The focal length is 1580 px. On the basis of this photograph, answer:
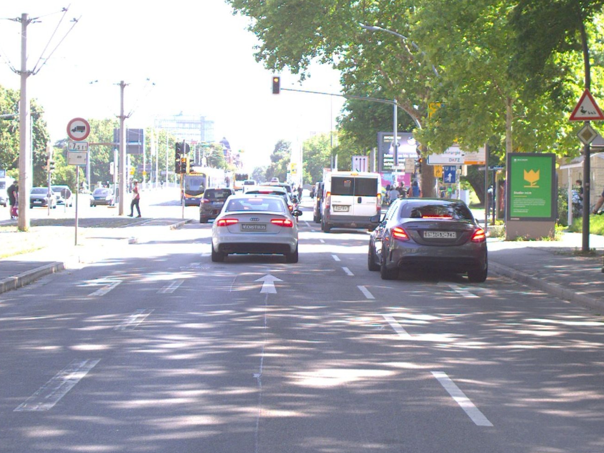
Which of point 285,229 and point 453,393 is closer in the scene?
point 453,393

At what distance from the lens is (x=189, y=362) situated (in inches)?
549

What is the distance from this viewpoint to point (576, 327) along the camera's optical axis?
61.9 ft

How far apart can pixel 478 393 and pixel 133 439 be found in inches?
137

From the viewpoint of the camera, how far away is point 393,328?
17778 millimetres

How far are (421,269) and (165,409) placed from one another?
1585cm

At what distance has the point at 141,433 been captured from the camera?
9.97 m

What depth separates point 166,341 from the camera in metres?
16.0

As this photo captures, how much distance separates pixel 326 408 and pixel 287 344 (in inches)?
173

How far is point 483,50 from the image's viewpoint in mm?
45020

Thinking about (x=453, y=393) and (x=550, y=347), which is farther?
(x=550, y=347)

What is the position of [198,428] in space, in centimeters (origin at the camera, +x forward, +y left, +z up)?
(1017, 67, -129)

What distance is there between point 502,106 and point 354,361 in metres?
33.8

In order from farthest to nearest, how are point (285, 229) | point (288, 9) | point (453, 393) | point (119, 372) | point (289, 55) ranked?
point (289, 55) → point (288, 9) → point (285, 229) → point (119, 372) → point (453, 393)

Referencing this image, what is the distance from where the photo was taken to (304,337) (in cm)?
1644

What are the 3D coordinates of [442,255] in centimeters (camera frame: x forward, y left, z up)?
(2619, -232, -47)

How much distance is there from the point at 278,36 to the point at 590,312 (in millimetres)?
54112

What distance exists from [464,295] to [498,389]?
11.6 metres

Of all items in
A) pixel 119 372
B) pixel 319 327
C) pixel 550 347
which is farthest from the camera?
pixel 319 327

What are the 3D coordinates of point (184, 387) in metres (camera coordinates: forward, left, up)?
(12.19, 0.90, -1.24)

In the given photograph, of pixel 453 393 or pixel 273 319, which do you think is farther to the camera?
pixel 273 319

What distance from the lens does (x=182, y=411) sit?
10.9 metres

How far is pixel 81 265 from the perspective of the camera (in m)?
31.7
